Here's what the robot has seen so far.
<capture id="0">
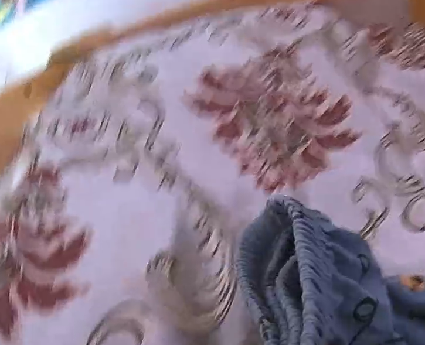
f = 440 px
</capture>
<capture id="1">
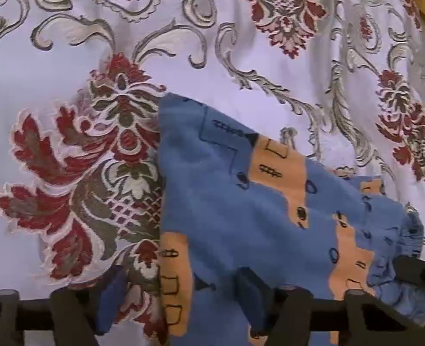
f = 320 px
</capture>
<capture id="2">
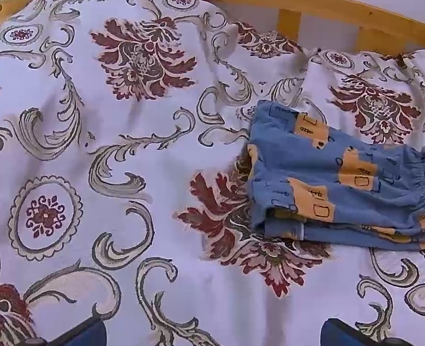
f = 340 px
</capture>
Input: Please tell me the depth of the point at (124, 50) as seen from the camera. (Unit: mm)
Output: about 457 mm
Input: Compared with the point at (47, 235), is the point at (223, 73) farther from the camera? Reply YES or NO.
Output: YES
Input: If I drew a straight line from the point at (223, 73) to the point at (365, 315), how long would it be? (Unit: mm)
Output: about 431 mm
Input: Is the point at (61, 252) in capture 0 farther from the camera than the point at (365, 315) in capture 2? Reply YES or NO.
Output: YES
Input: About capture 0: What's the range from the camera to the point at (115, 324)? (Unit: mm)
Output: about 236 mm
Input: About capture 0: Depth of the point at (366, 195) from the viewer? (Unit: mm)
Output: about 354 mm
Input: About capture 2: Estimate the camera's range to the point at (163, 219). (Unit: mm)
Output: about 300 mm
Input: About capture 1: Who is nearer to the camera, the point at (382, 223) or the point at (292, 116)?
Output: the point at (382, 223)
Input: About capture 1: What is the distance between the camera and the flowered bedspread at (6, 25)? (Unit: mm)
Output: about 193 mm
